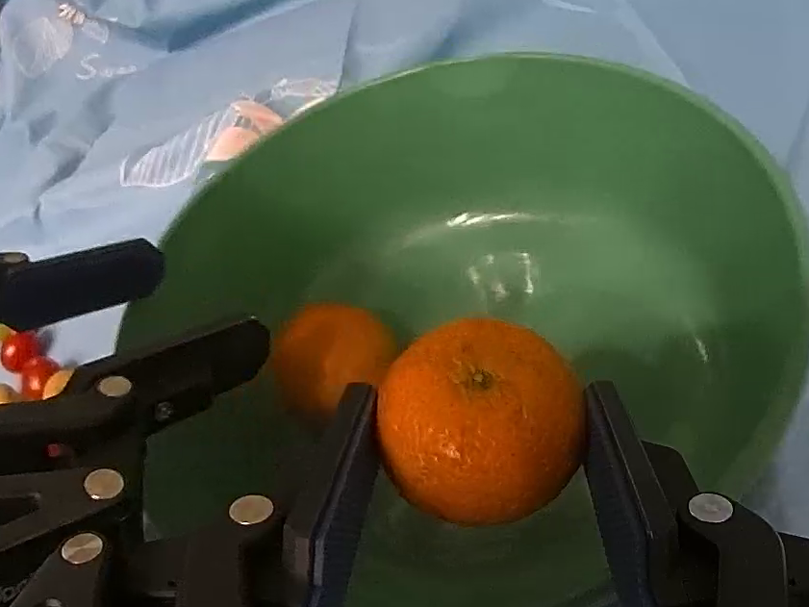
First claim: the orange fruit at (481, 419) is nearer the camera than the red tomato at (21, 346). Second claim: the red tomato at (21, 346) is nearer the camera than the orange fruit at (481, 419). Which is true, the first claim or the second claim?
The first claim

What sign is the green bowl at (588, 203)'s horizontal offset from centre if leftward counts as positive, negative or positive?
Negative

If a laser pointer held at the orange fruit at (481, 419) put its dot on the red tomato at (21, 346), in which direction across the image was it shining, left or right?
Left

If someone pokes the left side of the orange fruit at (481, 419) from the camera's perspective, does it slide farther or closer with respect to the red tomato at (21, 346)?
Farther

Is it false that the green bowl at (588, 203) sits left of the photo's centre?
Yes

